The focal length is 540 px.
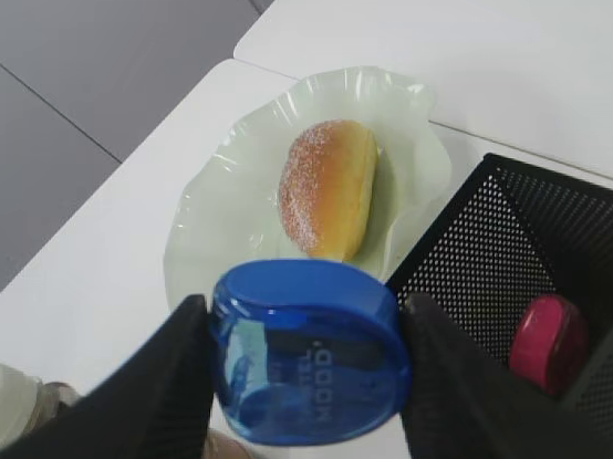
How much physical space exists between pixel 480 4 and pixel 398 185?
0.608 feet

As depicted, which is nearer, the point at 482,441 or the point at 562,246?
the point at 482,441

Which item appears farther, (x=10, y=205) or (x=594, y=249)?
(x=10, y=205)

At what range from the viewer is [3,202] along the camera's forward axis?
1010 mm

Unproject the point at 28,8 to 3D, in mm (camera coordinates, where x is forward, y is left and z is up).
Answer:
(889, 461, 367)

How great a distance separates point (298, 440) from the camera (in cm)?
10.7

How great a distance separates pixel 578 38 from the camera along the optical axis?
36.1 centimetres

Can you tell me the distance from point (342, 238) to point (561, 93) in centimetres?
16.9

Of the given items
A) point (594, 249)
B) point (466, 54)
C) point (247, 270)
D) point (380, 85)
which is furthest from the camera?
point (466, 54)

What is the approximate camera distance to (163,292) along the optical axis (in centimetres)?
46.7

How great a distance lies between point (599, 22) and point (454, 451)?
0.367 metres

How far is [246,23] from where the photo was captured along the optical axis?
42.51 inches

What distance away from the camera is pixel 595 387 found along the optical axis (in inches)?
6.18

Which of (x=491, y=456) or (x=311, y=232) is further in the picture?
(x=311, y=232)

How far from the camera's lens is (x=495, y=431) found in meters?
0.071

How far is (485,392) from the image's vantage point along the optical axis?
0.264ft

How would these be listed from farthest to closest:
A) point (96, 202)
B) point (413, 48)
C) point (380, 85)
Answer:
point (96, 202)
point (413, 48)
point (380, 85)

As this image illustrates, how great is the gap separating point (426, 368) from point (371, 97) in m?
0.312

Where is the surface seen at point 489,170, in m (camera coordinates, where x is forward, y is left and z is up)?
(0.210, -0.071, 0.023)

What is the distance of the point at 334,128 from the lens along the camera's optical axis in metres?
0.363

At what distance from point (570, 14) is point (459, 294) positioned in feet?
0.860

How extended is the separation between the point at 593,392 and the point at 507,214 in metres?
0.087

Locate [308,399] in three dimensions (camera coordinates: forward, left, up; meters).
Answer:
(0.103, 0.000, -0.032)
